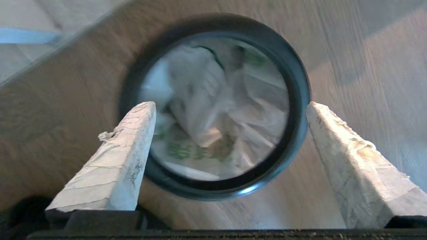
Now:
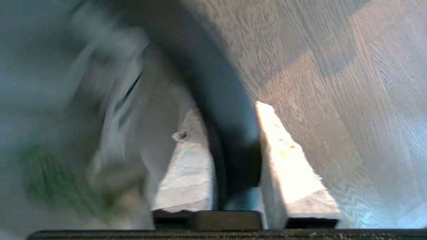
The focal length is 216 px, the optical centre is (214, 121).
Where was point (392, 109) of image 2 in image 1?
[391, 120]
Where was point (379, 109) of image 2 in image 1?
[380, 119]
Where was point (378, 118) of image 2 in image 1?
[378, 127]
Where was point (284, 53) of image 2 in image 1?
[308, 61]
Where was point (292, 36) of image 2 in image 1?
[317, 48]
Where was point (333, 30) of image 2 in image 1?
[349, 48]
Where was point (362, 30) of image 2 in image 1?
[372, 51]
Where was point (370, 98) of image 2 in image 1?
[373, 108]
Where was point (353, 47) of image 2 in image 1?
[364, 64]
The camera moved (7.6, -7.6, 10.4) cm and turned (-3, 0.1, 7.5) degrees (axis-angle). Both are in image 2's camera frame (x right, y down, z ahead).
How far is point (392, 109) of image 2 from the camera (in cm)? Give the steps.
In image 1: (391, 120)
Lens distortion: small
Without the rotation = (391, 120) rotated by (3, -0.1, -7.5) degrees = (389, 86)
Parallax in y = 86 - 109 = -23 px
Pixels from centre = 86 - 121 = -35 px
Depth = (focal length * move down - pixels from centre * move ahead) / parallax = (216 * (-7.6) - (-35) * 10.4) / (-23) = (-1641.6 - (-364)) / (-23) = -1277.6 / (-23) = 55.5 cm
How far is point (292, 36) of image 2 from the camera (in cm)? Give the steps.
In image 1: (317, 48)
Lens distortion: small
Without the rotation = (317, 48) rotated by (3, -0.1, -7.5) degrees = (307, 22)
Parallax in x = 307 - 292 = 15 px
Pixels from centre = 307 - 214 = 93 px
Depth = (focal length * move right - pixels from centre * move ahead) / parallax = (216 * 7.6 - 93 * 10.4) / 15 = (1641.6 - 967.2) / 15 = 674.4 / 15 = 45.0 cm
